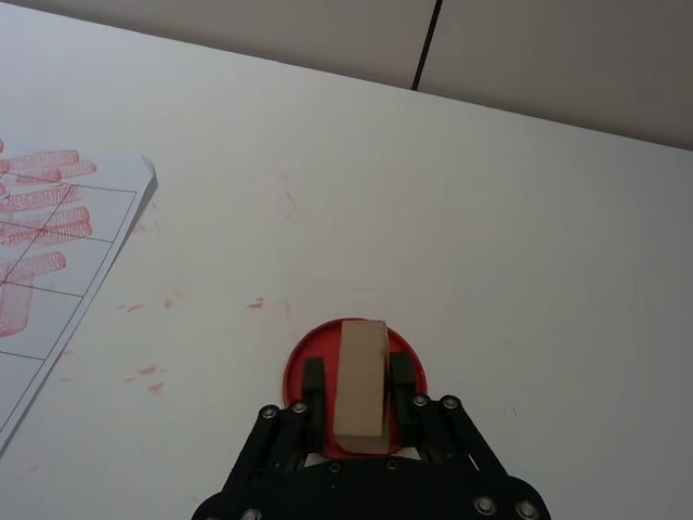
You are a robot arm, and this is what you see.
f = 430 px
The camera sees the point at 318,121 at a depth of 29 cm.
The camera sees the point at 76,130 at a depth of 26 cm.
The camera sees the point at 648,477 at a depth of 20 cm.
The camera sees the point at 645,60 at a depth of 29 cm.
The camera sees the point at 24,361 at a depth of 19 cm.
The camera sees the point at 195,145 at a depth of 27 cm.
